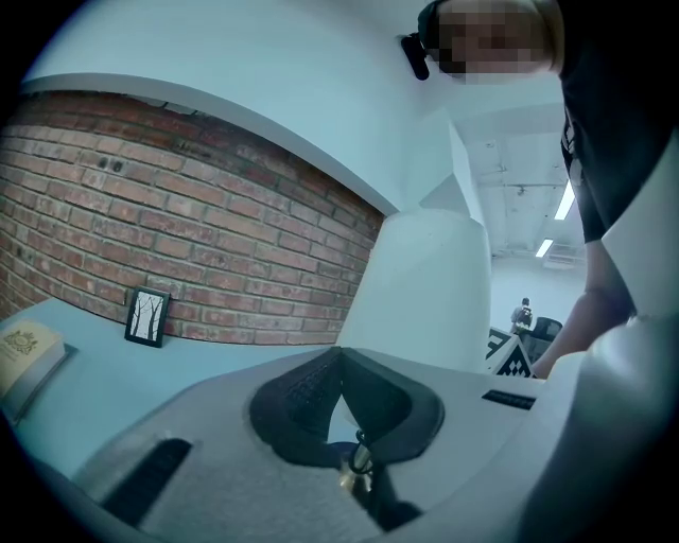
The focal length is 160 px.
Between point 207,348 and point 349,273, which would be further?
point 349,273

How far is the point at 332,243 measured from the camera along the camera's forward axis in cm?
66.2

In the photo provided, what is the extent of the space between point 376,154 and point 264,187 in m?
0.462

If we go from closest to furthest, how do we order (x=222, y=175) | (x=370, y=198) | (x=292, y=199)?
(x=222, y=175)
(x=292, y=199)
(x=370, y=198)

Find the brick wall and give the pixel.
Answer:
(159, 233)

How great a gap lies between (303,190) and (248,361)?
641mm

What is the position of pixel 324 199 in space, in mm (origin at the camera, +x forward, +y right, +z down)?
(613, -62, -278)

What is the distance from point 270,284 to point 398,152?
83.9cm

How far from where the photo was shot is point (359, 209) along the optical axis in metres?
0.726

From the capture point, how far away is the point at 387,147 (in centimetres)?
61.7

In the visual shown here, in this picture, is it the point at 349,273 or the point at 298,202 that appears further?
the point at 349,273

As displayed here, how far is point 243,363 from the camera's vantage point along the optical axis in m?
0.441

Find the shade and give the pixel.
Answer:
(424,285)

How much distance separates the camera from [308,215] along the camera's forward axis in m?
0.583

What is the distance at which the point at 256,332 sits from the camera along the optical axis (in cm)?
50.9

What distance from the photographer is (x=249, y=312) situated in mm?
491

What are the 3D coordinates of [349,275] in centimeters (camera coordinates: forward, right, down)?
(73.6, 4.6, 3.0)

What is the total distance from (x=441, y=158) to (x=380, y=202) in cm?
39.7

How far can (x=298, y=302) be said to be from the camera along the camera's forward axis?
23.57 inches
